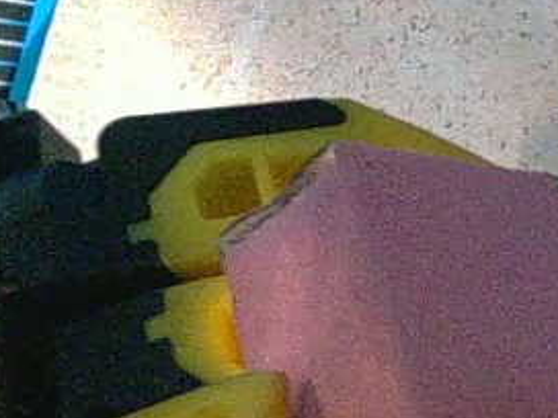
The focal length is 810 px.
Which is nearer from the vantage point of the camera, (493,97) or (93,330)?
(93,330)

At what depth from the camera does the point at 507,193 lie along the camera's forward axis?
0.367ft

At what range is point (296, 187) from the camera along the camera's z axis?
104 mm

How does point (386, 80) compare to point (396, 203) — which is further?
point (386, 80)

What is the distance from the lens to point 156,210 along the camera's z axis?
0.12 meters

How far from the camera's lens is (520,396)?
0.09 m

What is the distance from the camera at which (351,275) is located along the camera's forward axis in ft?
0.31

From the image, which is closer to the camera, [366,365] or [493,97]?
[366,365]

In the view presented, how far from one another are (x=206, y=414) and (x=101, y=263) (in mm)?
42

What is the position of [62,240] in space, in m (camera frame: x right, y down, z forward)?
(-0.030, 0.004, 0.123)

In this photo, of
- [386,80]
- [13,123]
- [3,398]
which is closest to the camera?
[3,398]

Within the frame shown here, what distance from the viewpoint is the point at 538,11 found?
8.89 inches

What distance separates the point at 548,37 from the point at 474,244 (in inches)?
5.58

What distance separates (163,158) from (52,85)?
0.47 meters

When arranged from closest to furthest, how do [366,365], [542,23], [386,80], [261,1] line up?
[366,365]
[542,23]
[386,80]
[261,1]

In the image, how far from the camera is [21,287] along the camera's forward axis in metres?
0.12

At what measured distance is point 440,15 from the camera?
0.26m

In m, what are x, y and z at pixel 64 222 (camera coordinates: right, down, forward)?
(-0.030, 0.001, 0.124)

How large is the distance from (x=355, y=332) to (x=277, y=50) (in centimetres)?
26.3

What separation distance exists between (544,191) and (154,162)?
0.06 m

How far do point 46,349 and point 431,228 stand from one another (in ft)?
0.19

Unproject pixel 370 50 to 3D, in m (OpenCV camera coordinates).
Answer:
(0.034, -0.058, 0.291)

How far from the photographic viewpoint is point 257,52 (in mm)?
355
